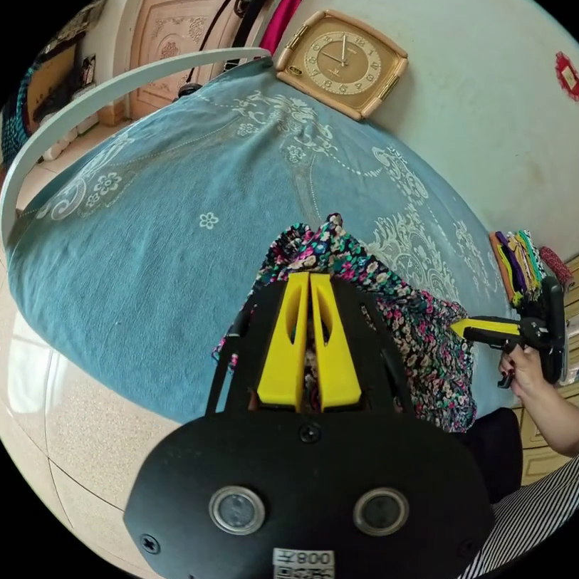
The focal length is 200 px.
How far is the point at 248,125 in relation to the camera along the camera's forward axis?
32.3 centimetres

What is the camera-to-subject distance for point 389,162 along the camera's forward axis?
494mm

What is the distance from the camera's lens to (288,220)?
0.275 meters

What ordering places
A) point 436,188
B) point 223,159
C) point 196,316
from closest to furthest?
point 196,316 → point 223,159 → point 436,188

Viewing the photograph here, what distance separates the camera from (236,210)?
0.814 feet

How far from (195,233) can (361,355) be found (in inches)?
8.59

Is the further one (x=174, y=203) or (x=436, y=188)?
(x=436, y=188)

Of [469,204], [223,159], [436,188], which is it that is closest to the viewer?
[223,159]

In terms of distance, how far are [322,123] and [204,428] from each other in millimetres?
638

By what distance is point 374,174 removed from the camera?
424 mm

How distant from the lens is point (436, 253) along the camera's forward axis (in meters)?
0.414

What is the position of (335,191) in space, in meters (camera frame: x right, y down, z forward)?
(0.082, -0.183, 0.341)

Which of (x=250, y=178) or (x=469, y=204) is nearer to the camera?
(x=250, y=178)

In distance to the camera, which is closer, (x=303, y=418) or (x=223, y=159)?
(x=303, y=418)

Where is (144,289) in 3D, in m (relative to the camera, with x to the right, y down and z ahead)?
(-0.146, 0.001, 0.175)

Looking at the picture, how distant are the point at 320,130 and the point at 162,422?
632 millimetres

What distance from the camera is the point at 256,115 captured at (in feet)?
1.133

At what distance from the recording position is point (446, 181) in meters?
0.701

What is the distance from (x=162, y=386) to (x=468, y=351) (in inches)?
19.47

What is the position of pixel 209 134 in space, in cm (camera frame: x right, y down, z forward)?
(-14.9, -26.9, 27.9)

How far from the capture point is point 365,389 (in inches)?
2.45

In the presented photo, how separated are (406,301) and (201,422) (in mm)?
262

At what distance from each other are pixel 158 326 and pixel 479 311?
0.733 m
